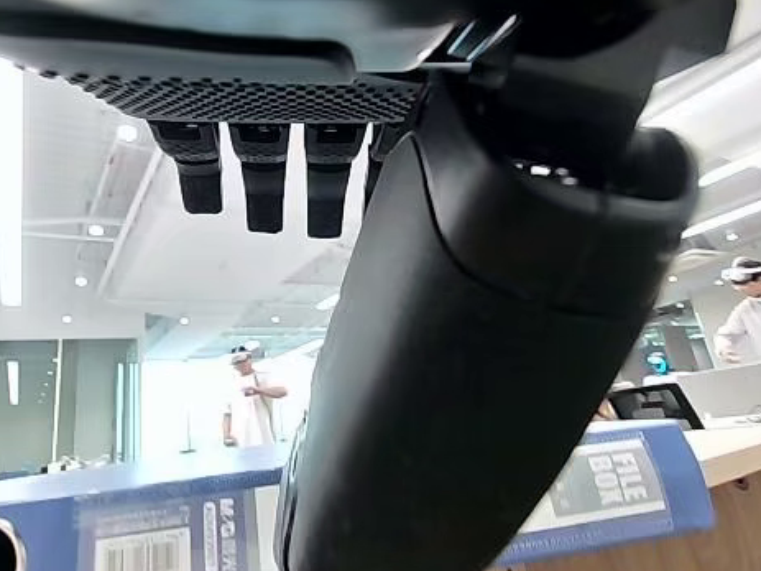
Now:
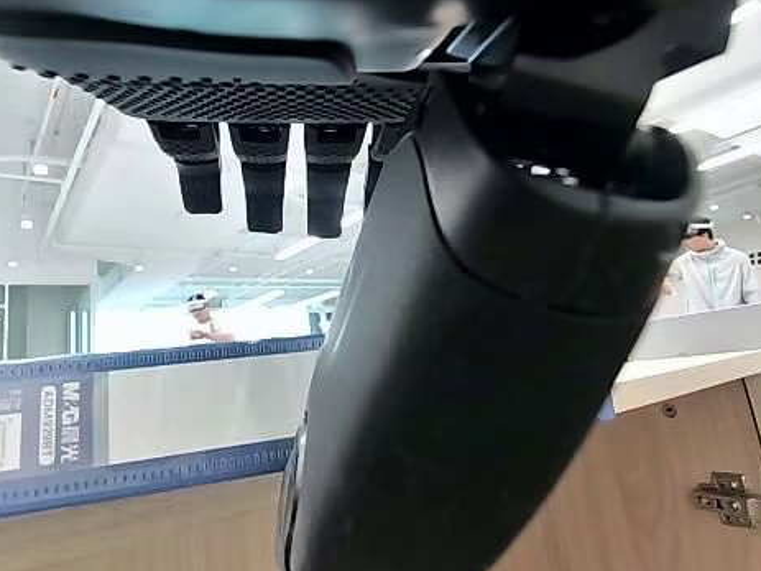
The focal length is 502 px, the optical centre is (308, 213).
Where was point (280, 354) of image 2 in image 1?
hidden
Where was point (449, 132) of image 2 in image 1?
on the gripper
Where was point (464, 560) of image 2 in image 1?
on the gripper
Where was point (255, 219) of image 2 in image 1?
on the gripper
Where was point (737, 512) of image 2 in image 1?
out of view
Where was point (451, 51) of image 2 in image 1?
on the gripper
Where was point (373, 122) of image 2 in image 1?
on the gripper
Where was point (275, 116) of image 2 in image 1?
on the gripper
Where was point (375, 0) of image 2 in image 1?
on the gripper
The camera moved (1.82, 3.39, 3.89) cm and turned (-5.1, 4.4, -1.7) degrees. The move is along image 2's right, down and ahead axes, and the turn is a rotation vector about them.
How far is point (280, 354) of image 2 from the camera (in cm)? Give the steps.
Match in image 1: hidden, so can't triangulate
Depth ≈ 14.5 cm
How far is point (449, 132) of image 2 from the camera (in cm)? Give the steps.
Match in image 1: it moves with the camera, so can't triangulate
Depth ≈ 6.6 cm
